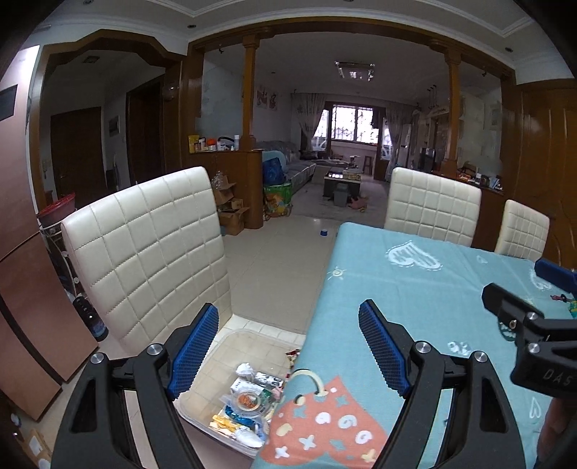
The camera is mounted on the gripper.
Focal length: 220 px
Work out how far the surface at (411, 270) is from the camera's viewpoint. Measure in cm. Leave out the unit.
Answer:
47.0
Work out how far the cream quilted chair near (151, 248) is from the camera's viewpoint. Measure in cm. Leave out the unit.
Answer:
39.8
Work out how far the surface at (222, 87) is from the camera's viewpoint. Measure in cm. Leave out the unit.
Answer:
230.6
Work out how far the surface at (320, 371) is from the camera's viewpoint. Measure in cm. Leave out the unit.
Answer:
25.9
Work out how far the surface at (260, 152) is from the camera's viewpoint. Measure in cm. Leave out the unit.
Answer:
214.1
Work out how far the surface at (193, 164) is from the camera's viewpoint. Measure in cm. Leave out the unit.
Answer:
226.9
